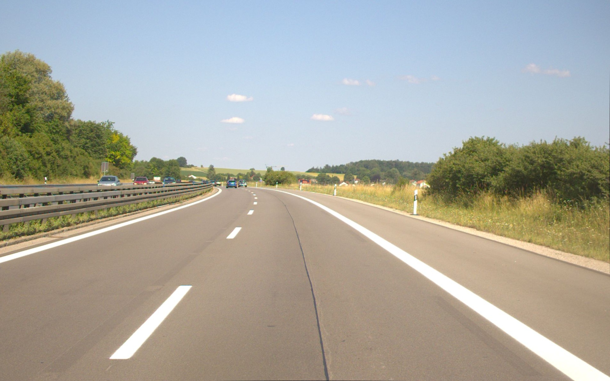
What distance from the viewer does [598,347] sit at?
390 inches

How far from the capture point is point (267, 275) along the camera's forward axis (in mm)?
16680

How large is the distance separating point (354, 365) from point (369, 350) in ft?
2.66

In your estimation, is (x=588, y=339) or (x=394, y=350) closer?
(x=394, y=350)

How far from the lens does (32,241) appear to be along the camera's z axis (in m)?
24.5

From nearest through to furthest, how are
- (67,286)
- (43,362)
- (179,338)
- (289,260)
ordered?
(43,362) → (179,338) → (67,286) → (289,260)

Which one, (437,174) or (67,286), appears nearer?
(67,286)

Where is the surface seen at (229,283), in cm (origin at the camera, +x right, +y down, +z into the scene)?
(-103, 135, 1528)

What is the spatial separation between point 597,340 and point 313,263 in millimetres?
9080

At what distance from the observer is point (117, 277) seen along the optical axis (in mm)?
16175

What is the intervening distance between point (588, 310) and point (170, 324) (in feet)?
16.2

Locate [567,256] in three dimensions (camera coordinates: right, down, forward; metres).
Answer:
(5.29, 1.38, 21.73)

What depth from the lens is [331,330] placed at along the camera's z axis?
35.1 feet

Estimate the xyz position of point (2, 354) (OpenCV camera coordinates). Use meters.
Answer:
(-2.52, 1.40, 9.11)

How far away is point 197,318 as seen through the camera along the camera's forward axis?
11513mm

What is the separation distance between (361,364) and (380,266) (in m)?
9.93

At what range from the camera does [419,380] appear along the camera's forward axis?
818 cm

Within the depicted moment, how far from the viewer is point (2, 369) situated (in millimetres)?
8491

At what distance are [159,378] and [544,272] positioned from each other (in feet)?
35.5

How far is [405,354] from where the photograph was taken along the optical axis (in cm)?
946

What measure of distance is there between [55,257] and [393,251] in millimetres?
6851

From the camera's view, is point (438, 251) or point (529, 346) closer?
point (529, 346)

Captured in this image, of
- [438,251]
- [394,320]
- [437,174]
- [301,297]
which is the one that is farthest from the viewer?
[437,174]
